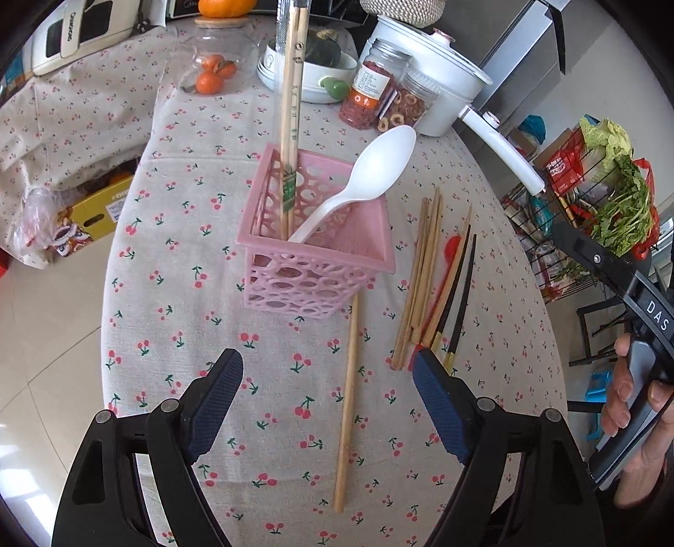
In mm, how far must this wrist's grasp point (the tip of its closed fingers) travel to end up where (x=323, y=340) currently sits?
77

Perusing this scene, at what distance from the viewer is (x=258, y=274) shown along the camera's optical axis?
14.3 centimetres

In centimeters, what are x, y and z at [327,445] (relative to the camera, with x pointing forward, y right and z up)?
(17.1, -0.1, -12.4)

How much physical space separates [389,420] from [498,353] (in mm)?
178

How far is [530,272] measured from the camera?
0.362 m

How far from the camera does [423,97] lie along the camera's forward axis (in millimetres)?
277

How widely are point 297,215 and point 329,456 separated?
188 millimetres

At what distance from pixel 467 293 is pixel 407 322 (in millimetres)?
106

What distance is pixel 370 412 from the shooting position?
0.631 ft

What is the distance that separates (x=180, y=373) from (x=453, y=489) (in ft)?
0.905

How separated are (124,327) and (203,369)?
0.075m

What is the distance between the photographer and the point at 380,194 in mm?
140

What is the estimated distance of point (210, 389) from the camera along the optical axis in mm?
78

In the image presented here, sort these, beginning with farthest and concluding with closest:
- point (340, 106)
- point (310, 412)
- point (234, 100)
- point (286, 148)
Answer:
point (340, 106)
point (234, 100)
point (310, 412)
point (286, 148)

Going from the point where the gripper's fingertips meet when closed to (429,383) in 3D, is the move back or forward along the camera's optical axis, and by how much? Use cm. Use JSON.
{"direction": "back", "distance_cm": 3.9}

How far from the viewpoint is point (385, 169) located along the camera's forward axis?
13.2 centimetres

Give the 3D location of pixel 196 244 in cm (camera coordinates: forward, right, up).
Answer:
(20.1, -11.6, 3.5)

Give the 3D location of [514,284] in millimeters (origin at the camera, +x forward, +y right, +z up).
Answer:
(334, 293, -1)

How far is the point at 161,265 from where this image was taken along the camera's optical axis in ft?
0.602

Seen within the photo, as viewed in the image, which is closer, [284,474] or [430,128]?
[284,474]

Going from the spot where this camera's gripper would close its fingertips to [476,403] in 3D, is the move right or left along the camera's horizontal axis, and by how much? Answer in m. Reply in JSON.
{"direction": "right", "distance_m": 0.050}

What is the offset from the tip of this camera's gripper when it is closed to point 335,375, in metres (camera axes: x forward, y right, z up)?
(0.067, 0.006, -0.039)

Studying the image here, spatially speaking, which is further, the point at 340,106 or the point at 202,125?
the point at 340,106

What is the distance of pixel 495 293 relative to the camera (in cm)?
30.6

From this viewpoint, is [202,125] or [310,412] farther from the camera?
[202,125]

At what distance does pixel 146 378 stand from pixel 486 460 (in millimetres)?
204

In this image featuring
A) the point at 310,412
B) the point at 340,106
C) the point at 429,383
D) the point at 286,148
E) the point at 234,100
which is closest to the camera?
the point at 429,383
